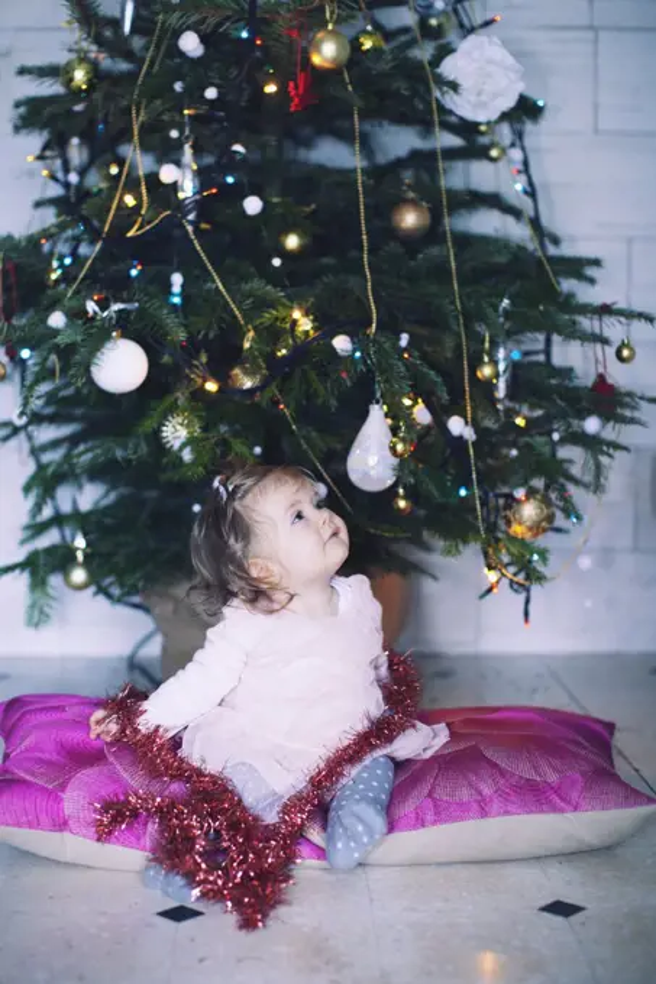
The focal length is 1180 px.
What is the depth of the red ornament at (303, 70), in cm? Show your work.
Opposite edges: (292, 28), (302, 110)
True span ~ 18.8 cm
Span in pixels = sqrt((302 - 292)**2 + (110 - 28)**2) = 83 px
Depth = focal length * true span / span in pixels = 1180 * 18.8 / 83 = 267.3 cm
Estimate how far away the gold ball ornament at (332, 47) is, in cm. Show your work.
Opposite edges: (329, 28), (329, 70)
True span ~ 9.1 cm
Span in pixels = 70 - 28 = 42 px
Depth = focal length * true span / span in pixels = 1180 * 9.1 / 42 = 255.7 cm
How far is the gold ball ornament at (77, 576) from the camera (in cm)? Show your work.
Opposite edges: (77, 562), (78, 591)
True span ~ 6.9 cm
Span in pixels = sqrt((78 - 77)**2 + (591 - 562)**2) = 29 px
Depth = focal length * true span / span in pixels = 1180 * 6.9 / 29 = 280.8 cm
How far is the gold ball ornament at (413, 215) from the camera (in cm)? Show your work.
Opposite edges: (391, 217), (431, 217)
True span ~ 9.6 cm
Span in pixels = 431 - 391 = 40 px
Depth = focal length * true span / span in pixels = 1180 * 9.6 / 40 = 283.2 cm
